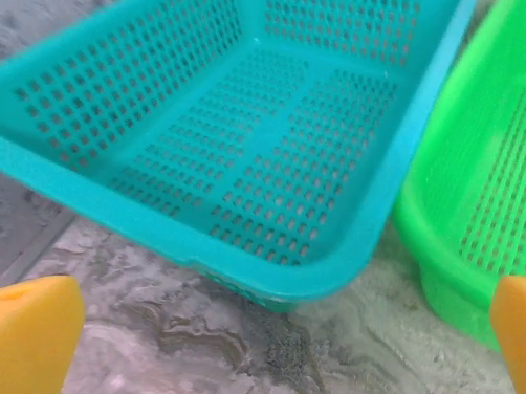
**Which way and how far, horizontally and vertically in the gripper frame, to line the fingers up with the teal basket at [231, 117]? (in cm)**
5.0 to the left, 7.1 down

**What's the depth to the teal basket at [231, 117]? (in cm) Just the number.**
38.6

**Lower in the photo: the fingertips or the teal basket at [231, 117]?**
the fingertips

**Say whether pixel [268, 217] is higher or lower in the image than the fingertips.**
higher

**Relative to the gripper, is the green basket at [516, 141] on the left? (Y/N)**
N

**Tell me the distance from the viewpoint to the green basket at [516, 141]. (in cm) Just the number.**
35.1

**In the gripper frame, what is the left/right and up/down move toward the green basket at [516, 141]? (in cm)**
19.9 to the right, 7.7 down

